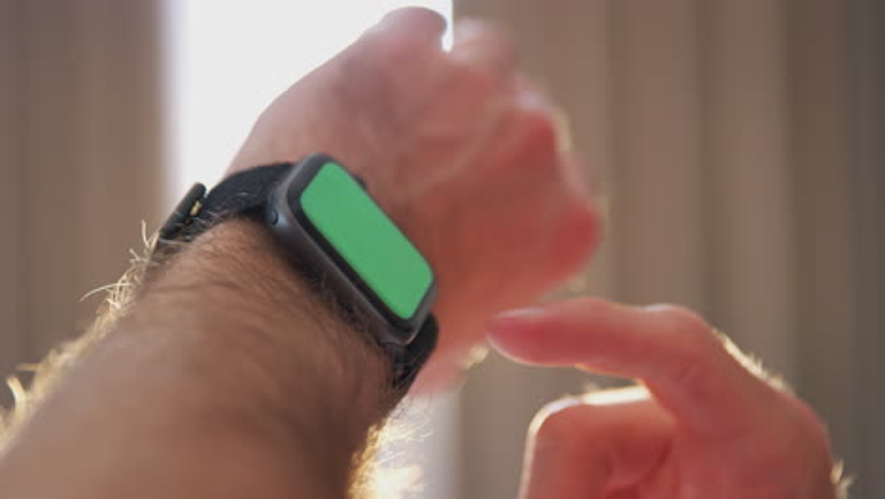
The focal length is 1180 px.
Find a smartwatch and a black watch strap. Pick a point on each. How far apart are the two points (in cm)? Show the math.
Smartwatch: at (329, 248), depth ≈ 24.0 cm
Black watch strap: at (254, 206), depth ≈ 25.4 cm
Difference in the image plane ≈ 2.0 cm
Depth difference = 25.4 - 24.0 = 1.4 cm
Total distance = √(difference in the image plane² + depth difference²) = √(2.0² + 1.4²) = 2.4 cm
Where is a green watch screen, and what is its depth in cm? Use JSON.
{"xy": [367, 239], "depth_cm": 25.2}
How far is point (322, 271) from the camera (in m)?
0.240
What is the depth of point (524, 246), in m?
0.371
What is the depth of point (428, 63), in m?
0.362
